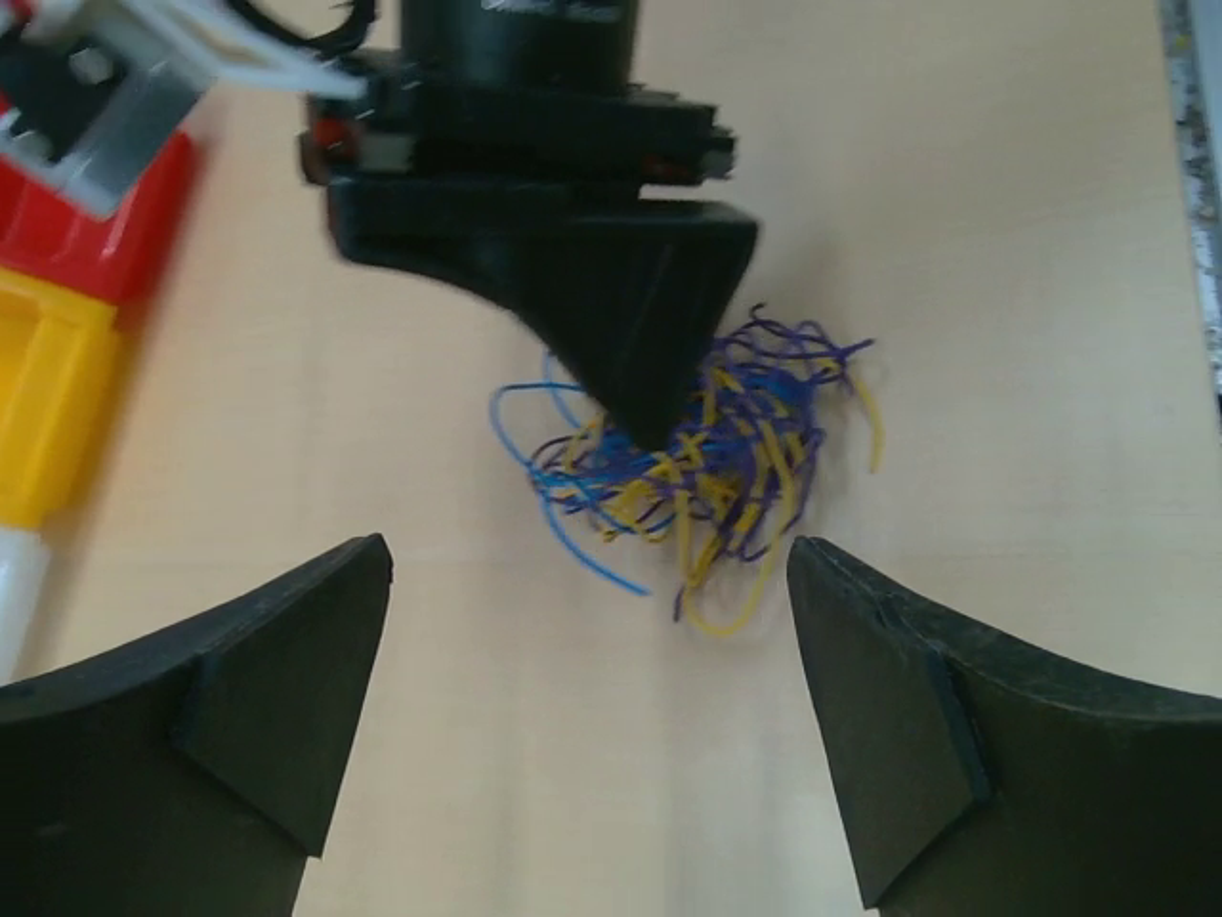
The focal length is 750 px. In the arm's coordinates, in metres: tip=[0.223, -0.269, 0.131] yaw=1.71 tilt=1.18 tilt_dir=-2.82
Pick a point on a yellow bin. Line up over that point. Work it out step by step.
Yellow bin: pixel (58, 333)
Where the gripper would land: (741, 595)
Gap right in the image: about -0.323 m
Gap up in the image: about 0.136 m
Image right, in the arm's axes = (cos(yaw), sin(yaw)) = (cos(1.71), sin(1.71)) = (-0.139, 0.990)
Image up, in the arm's axes = (-sin(yaw), cos(yaw)) = (-0.990, -0.139)
Move = gap right * image right + gap up * image up = -0.323 * (-0.139, 0.990) + 0.136 * (-0.990, -0.139) = (-0.090, -0.339) m
Target = tip + move = (0.223, -0.269) + (-0.090, -0.339) = (0.133, -0.608) m
Length of the move = sqrt((-0.090)^2 + (-0.339)^2) = 0.351 m
Lined up already (within 0.02 m)? 0.351 >= 0.02, so no
